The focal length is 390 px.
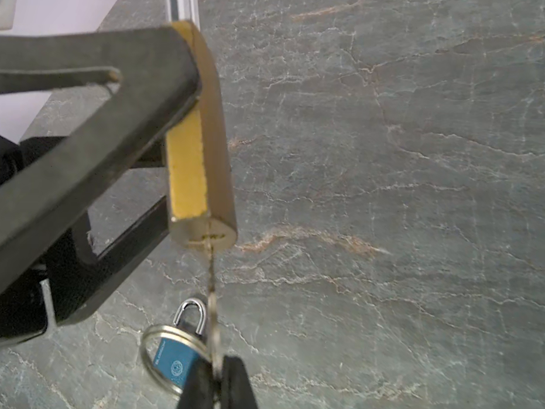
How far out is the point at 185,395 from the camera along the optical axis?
7.7 cm

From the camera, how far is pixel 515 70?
0.332 metres

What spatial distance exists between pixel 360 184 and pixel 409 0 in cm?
19.5

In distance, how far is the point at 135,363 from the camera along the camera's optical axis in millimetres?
354

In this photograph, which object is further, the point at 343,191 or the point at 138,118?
the point at 343,191

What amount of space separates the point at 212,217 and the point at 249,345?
263mm

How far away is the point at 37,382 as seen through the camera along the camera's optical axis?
0.386 m

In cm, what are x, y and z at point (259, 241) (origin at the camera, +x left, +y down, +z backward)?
(1.4, 2.9, -35.6)

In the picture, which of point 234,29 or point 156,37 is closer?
point 156,37

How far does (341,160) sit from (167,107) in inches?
11.44

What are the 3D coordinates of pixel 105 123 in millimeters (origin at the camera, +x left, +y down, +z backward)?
(35, -16, -76)

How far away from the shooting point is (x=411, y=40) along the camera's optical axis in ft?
1.246

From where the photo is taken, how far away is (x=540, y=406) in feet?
0.832

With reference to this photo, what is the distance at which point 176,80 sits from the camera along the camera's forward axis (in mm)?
78

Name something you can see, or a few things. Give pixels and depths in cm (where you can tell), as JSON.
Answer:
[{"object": "keyway", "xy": [205, 238], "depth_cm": 8.8}, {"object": "silver ring", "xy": [145, 341]}, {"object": "thin key", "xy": [211, 287]}]

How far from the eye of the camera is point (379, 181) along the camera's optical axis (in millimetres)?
338

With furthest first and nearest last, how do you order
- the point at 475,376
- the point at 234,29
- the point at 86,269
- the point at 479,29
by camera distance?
the point at 234,29, the point at 479,29, the point at 475,376, the point at 86,269

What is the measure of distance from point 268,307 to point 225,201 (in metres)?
0.254
